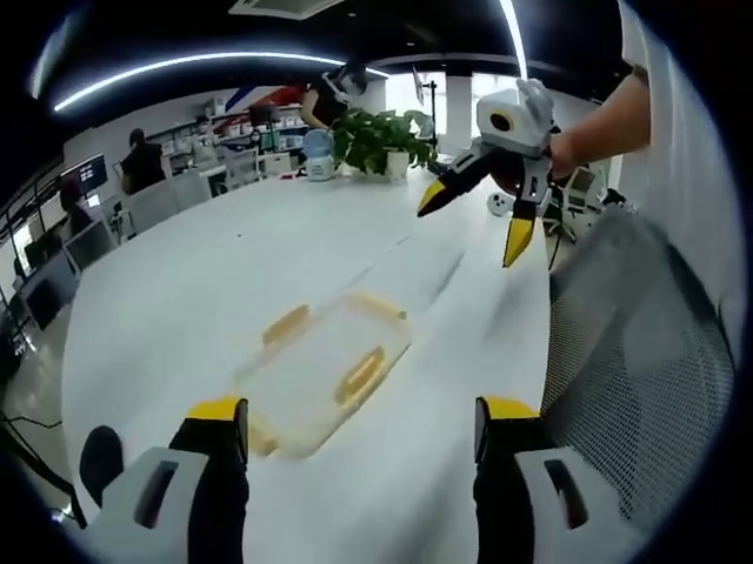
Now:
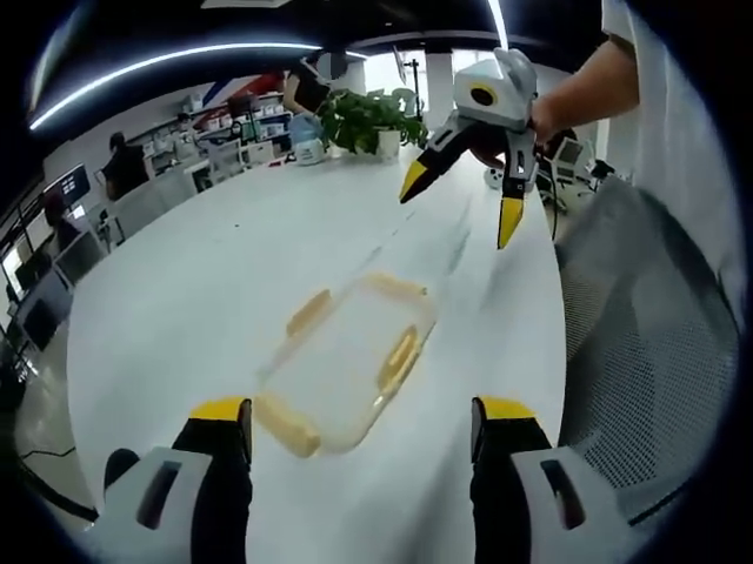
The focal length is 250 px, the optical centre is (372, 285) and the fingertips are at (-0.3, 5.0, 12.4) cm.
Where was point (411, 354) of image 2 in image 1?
[375, 374]
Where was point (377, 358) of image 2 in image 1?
[344, 375]
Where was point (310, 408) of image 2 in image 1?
[271, 413]
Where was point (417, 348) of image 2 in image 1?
[383, 369]
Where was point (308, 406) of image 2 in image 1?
[272, 411]
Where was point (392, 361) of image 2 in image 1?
[351, 380]
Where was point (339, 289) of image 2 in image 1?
[324, 304]
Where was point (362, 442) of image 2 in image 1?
[320, 450]
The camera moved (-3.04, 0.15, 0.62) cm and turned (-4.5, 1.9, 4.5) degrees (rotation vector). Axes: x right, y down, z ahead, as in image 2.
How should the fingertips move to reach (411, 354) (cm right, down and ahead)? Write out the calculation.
Match in image 1: (375, 374)
Lens distortion: small
With the camera's turn undone = (375, 374) rotated by (4.5, -1.9, -4.5) degrees = (373, 352)
Parallax in x = 373 - 411 = -38 px
Pixels from centre = 373 - 372 = 1 px
Depth = (focal length * move right - pixels from centre * move ahead) / parallax = (250 * (-3.04) - 1 * 0.62) / (-38) = (-760 - 0.62) / (-38) = -760.62 / (-38) = 20.0 cm
Right of the camera: about 3.2 cm
Down from the camera: about 5.7 cm
From the fingertips = (right, down, depth) - fingertips = (3.2, 5.7, 20.0) - (-0.3, 5.0, 12.4) = (3.5, 0.7, 7.6) cm
Is that point where the fingertips would close? no
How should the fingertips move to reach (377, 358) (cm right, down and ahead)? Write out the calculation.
Match in image 1: (344, 375)
Lens distortion: small
With the camera's turn undone = (344, 375) rotated by (4.5, -1.9, -4.5) degrees = (343, 356)
Parallax in x = 343 - 377 = -34 px
Pixels from centre = 343 - 372 = -29 px
Depth = (focal length * move right - pixels from centre * move ahead) / parallax = (250 * (-3.04) - (-29) * 0.62) / (-34) = (-760 - (-17.98)) / (-34) = -742.02 / (-34) = 21.8 cm
Right of the camera: about 0.4 cm
Down from the camera: about 6.6 cm
From the fingertips = (right, down, depth) - fingertips = (0.4, 6.6, 21.8) - (-0.3, 5.0, 12.4) = (0.7, 1.6, 9.4) cm
Is that point where the fingertips would close? no
